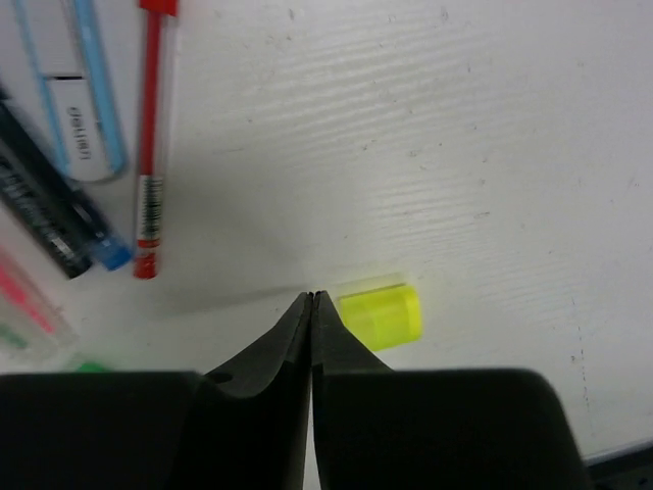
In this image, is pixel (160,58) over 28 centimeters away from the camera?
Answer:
No.
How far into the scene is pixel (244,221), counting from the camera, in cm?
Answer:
14.9 centimeters from the camera.
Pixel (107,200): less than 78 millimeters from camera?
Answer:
No.
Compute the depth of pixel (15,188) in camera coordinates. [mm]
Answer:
Around 122 millimeters.
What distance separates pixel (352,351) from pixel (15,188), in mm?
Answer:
The distance is about 114 millimeters.
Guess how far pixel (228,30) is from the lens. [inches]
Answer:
Roughly 4.8 inches from the viewpoint.
